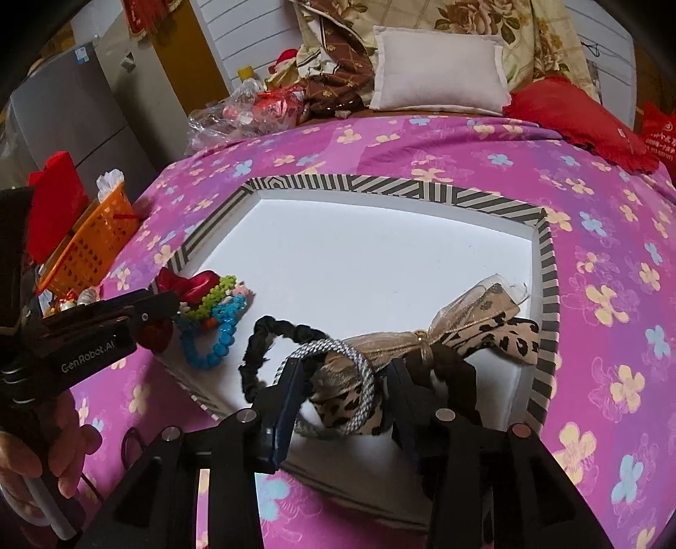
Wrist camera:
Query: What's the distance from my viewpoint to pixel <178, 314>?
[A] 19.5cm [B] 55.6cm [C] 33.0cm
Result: [A]
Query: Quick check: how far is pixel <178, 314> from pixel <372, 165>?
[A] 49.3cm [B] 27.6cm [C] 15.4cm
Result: [B]
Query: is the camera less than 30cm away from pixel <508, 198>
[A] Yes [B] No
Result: [A]
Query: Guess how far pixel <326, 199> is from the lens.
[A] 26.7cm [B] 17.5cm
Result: [A]
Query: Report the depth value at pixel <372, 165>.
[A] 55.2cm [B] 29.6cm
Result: [B]
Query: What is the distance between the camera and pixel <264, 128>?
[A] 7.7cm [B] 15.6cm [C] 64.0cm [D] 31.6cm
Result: [C]
